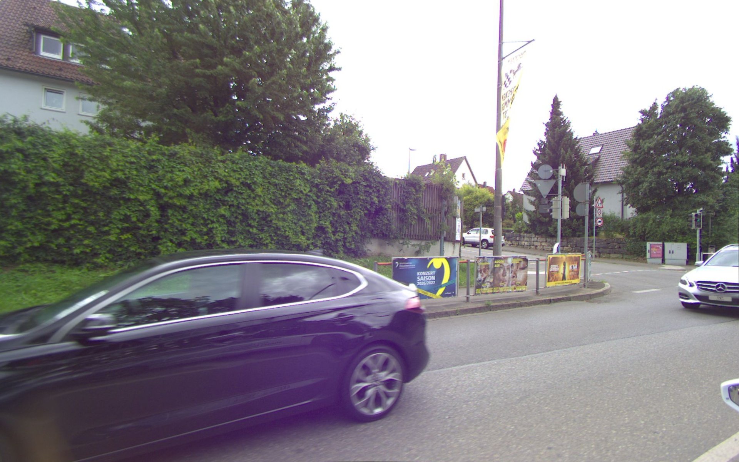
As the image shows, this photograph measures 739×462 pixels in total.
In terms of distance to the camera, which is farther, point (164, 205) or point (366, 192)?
point (366, 192)

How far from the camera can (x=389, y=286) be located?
3604 millimetres

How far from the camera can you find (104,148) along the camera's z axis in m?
8.45

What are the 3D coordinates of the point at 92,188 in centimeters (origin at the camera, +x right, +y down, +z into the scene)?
(-611, -96, 829)

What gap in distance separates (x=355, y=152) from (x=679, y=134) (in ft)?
82.0

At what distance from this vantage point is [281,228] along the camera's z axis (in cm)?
1068

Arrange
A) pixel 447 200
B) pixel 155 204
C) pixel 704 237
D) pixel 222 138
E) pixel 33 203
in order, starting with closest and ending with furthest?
pixel 33 203, pixel 155 204, pixel 222 138, pixel 447 200, pixel 704 237

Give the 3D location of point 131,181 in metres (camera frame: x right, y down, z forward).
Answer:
(-5.52, -1.16, 8.68)

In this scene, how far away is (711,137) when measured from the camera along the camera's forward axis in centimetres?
2705

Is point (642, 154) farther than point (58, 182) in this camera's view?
Yes

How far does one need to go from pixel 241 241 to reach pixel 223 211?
0.87m

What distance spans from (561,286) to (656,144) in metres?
22.8

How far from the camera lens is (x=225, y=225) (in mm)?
10080

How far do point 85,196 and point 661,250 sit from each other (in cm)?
3114

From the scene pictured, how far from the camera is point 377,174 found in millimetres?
12618

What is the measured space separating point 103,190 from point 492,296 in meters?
9.34

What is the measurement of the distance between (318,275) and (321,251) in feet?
26.7

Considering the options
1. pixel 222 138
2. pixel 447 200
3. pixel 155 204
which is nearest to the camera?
pixel 155 204

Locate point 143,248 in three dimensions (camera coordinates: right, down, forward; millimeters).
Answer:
(-5497, 329, 9114)

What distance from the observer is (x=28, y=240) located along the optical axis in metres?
7.92

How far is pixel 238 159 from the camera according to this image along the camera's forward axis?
10.2 metres

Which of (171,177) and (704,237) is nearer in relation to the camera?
(171,177)

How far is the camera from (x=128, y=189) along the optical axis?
869 cm
